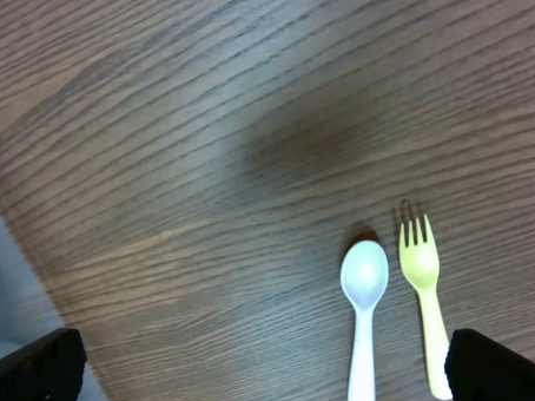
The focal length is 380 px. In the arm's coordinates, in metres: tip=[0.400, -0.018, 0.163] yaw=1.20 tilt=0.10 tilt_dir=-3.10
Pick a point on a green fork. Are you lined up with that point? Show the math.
Green fork: at (418, 252)
Going straight down, the gripper lands at: (271, 178)
Offset right in the image ≈ 0.100 m
Offset up in the image ≈ -0.048 m
Image right, in the arm's axes = (cos(yaw), sin(yaw)) = (cos(1.20), sin(1.20)) = (0.362, 0.932)
Image up, in the arm's axes = (-sin(yaw), cos(yaw)) = (-0.932, 0.362)
Move = offset right · image right + offset up · image up = 0.100 · (0.362, 0.932) + (-0.048) · (-0.932, 0.362) = (0.081, 0.076) m
Goal = tip + move = (0.400, -0.018) + (0.081, 0.076) = (0.481, 0.058) m
Length of the move = √(0.081² + 0.076²) = 0.111 m
Lined up (within 0.02 m)? 0.111 ≥ 0.02, so no
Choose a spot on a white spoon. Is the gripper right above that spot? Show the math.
White spoon: at (365, 261)
Going straight down, the gripper lands at: (271, 178)
Offset right in the image ≈ 0.065 m
Offset up in the image ≈ -0.053 m
Image right, in the arm's axes = (cos(yaw), sin(yaw)) = (cos(1.20), sin(1.20)) = (0.362, 0.932)
Image up, in the arm's axes = (-sin(yaw), cos(yaw)) = (-0.932, 0.362)
Move = offset right · image right + offset up · image up = 0.065 · (0.362, 0.932) + (-0.053) · (-0.932, 0.362) = (0.073, 0.041) m
Goal = tip + move = (0.400, -0.018) + (0.073, 0.041) = (0.473, 0.023) m
Length of the move = √(0.073² + 0.041²) = 0.084 m
Lined up (within 0.02 m)? 0.084 ≥ 0.02, so no
